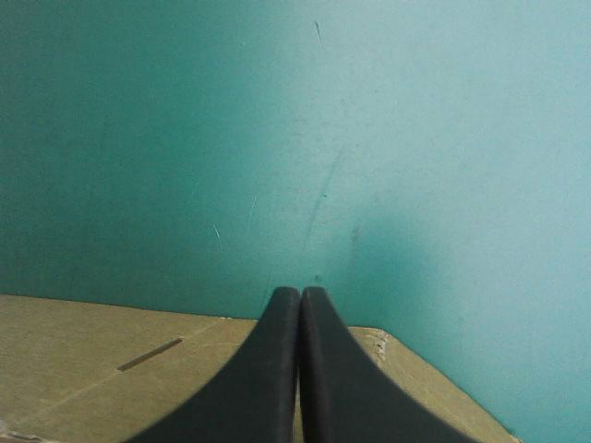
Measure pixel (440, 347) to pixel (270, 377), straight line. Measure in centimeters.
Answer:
23.3 cm.
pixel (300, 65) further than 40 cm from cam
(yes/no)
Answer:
No.
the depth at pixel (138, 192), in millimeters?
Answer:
330 mm.
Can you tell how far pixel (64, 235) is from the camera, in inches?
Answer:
13.4 in.
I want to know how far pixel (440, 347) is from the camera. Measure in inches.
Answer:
11.1 in.
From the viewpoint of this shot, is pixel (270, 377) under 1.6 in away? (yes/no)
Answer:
No.
